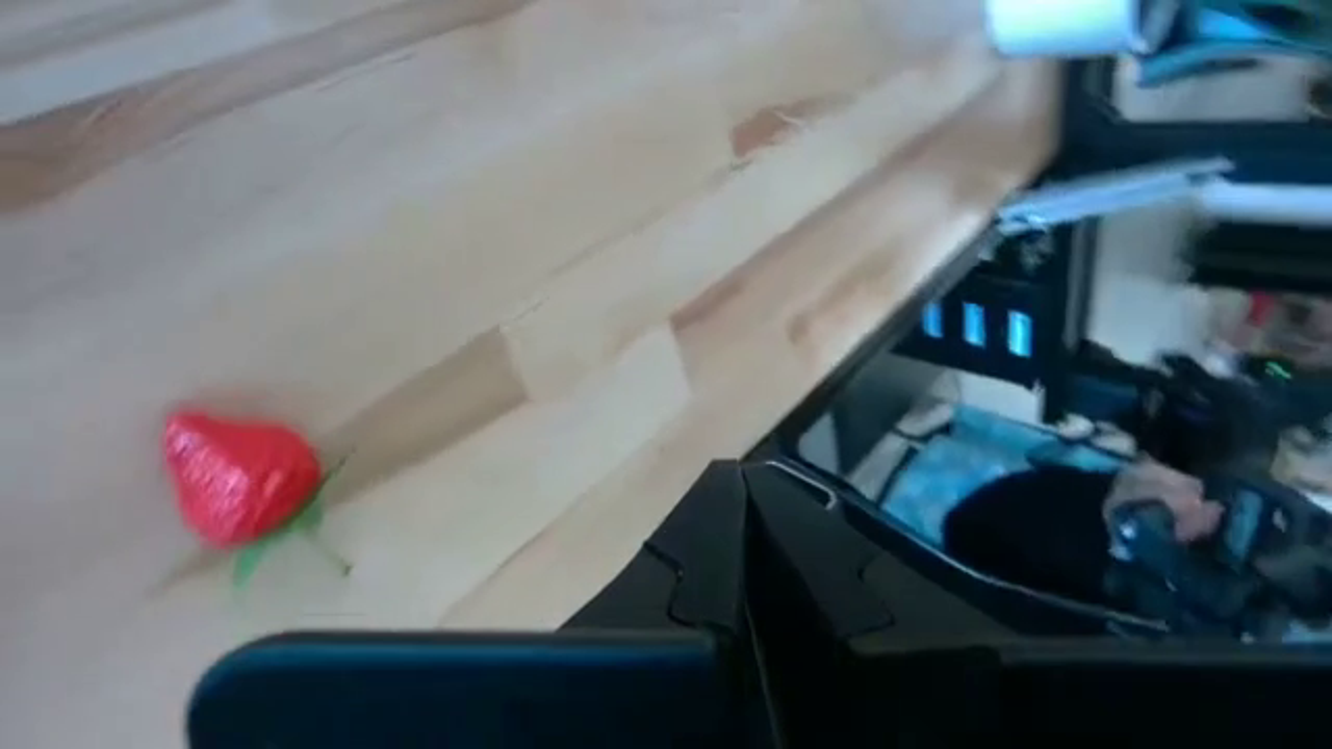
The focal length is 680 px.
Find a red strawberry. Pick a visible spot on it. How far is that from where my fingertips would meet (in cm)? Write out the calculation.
Where the fingertips would meet: pixel (733, 496), depth ≈ 11.0 cm
Red strawberry: pixel (238, 479), depth ≈ 15.9 cm
Ahead = object depth - fingertip depth = 15.9 - 11.0 = 4.9 cm
Right of the fingertips ≈ -11.3 cm
Down from the fingertips ≈ 0.5 cm
Straight-line distance = sqrt(ahead^2 + right^2 + down^2) = sqrt(4.9^2 + (-11.3)^2 + 0.5^2) = 12.3 cm
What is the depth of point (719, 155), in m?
0.277
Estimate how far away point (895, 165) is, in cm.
37.7
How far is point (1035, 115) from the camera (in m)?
0.500
